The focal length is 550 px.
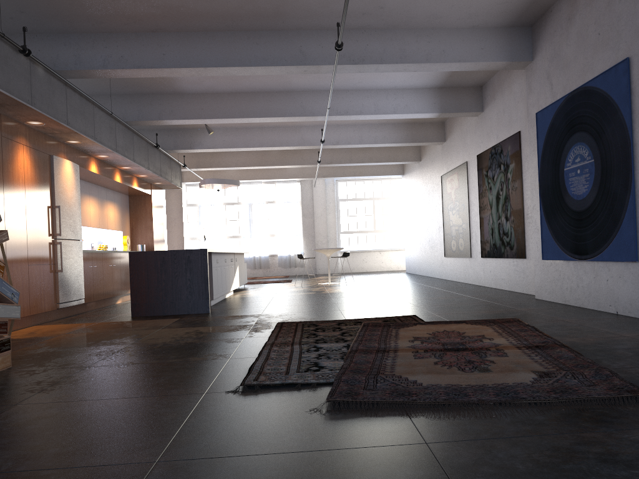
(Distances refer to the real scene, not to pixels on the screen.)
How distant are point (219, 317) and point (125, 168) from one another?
5.24 m

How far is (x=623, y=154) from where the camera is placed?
231 inches

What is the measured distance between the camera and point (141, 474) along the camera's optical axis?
210 cm

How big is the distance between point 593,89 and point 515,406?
4.92 meters

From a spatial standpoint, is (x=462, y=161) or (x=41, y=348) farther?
(x=462, y=161)

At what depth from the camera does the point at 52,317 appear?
810cm

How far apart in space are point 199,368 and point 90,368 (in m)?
0.92

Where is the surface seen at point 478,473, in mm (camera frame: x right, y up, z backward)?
(485, -792, -1970)

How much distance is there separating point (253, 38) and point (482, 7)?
3142mm

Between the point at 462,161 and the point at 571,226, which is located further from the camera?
the point at 462,161

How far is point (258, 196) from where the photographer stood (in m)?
21.9

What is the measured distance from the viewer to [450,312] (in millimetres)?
6985

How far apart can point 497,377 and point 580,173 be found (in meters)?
4.38

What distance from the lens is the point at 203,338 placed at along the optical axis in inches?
220

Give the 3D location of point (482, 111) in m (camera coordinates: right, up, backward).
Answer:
(2.75, 2.77, -10.91)

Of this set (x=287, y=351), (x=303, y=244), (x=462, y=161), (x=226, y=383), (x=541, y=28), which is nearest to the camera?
(x=226, y=383)

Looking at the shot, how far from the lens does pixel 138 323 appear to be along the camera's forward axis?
7258 mm

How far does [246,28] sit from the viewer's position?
7637 millimetres

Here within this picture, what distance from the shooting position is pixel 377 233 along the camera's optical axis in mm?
22521

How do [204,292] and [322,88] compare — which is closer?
[204,292]

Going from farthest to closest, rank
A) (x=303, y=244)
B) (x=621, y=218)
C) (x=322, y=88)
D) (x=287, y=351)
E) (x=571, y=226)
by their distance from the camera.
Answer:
(x=303, y=244), (x=322, y=88), (x=571, y=226), (x=621, y=218), (x=287, y=351)

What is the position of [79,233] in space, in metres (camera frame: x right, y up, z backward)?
(-4.27, 0.29, -8.96)

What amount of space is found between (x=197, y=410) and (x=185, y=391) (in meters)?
0.47
